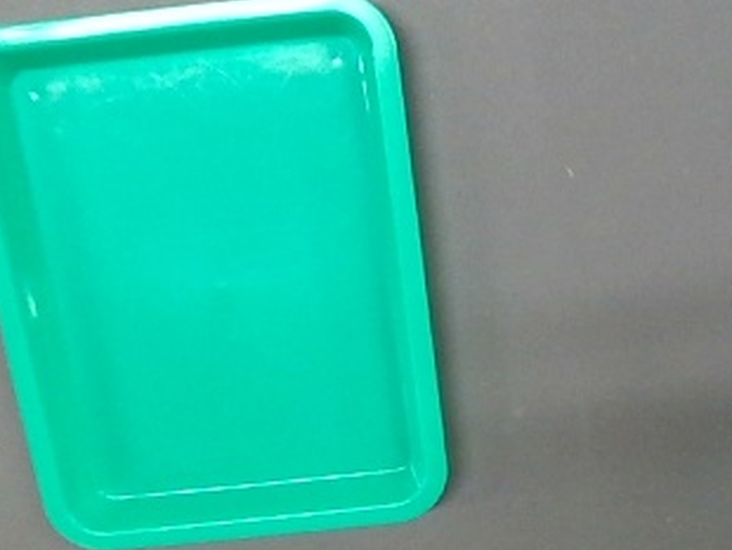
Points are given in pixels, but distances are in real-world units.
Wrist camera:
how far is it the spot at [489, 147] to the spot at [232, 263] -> 17.8 centimetres
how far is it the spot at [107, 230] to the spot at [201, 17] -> 14.7 centimetres
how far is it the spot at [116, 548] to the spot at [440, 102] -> 35.7 centimetres
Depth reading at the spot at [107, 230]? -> 59.9 centimetres
